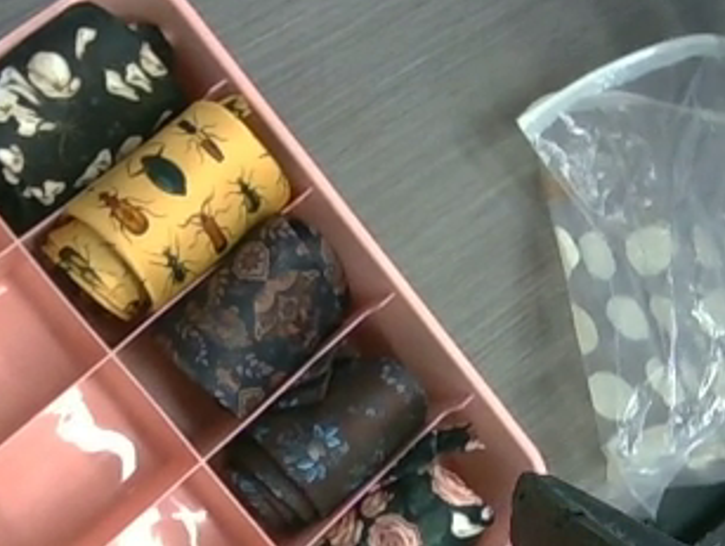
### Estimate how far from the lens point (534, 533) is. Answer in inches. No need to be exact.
5

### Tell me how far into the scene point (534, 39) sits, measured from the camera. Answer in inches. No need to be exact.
23

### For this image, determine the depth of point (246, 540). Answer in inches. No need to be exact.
16

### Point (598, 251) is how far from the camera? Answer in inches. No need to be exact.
22

